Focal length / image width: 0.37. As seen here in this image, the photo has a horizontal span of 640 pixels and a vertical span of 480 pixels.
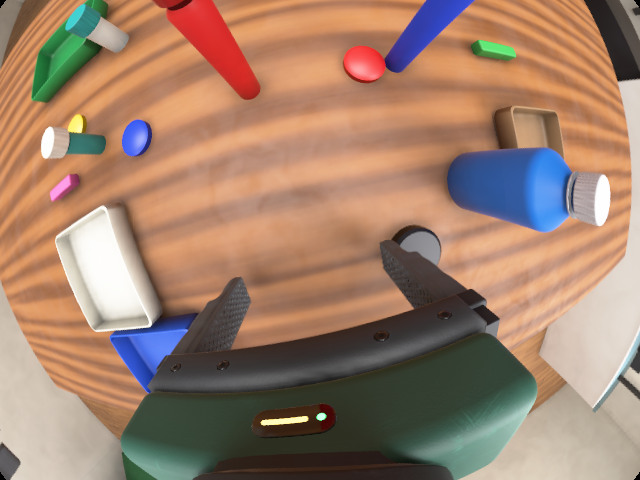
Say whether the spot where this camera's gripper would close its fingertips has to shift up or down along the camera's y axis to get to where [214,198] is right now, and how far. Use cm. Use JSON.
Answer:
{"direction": "up", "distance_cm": 6.2}

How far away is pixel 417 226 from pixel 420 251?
2.2 cm

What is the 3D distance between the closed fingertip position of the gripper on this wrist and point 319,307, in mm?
53

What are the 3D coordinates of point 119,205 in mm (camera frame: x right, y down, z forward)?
(-199, -34, 176)

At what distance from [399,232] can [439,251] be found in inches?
1.64

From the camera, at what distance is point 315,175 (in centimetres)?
19.0

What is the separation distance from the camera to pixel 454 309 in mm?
64

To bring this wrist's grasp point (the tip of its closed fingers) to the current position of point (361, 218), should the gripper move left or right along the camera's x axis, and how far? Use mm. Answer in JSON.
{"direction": "right", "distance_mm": 41}

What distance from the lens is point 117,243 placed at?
0.166 meters

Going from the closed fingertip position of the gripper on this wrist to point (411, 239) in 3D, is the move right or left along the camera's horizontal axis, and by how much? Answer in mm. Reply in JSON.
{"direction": "right", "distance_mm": 83}

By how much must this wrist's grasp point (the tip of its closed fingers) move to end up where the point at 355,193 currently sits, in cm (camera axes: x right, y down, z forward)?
(3.5, -6.5, 1.1)

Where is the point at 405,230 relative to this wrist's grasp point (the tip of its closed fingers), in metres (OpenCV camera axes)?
(0.079, -0.035, 0.012)

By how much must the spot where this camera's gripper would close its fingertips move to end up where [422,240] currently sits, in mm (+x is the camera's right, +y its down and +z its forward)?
(94, -26, 8)

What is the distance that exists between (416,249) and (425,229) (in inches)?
0.75

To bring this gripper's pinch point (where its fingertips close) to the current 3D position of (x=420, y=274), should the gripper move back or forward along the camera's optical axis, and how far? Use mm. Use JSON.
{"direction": "back", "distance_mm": 70}

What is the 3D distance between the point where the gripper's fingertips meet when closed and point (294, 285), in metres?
0.038

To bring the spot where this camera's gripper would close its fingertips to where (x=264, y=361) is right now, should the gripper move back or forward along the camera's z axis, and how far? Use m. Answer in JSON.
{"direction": "back", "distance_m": 0.119}

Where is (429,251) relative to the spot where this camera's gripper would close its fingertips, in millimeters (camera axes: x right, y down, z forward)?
(102, -16, 11)

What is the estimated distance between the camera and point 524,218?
110mm

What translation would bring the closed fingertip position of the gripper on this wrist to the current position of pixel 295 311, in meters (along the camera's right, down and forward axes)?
(-0.018, 0.042, 0.037)
